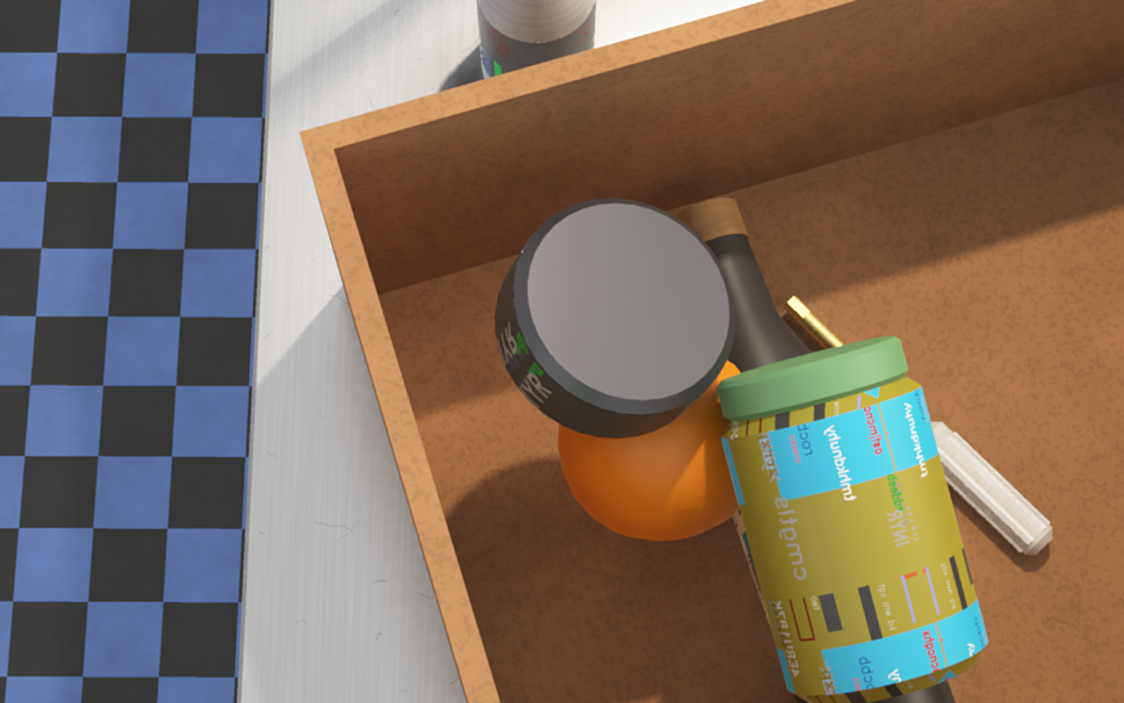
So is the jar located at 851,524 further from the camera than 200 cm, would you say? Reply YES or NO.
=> NO
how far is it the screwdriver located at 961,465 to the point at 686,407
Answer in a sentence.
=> I get 17.4 cm.
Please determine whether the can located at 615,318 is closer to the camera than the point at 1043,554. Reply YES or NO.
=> YES
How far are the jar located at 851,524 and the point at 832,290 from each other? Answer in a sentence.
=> The distance is about 21.0 cm.
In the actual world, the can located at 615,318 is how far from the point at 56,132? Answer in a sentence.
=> The distance is about 109.9 cm.
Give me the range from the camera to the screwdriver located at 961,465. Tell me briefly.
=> About 91.5 cm from the camera.
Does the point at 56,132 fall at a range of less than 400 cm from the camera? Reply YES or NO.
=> YES
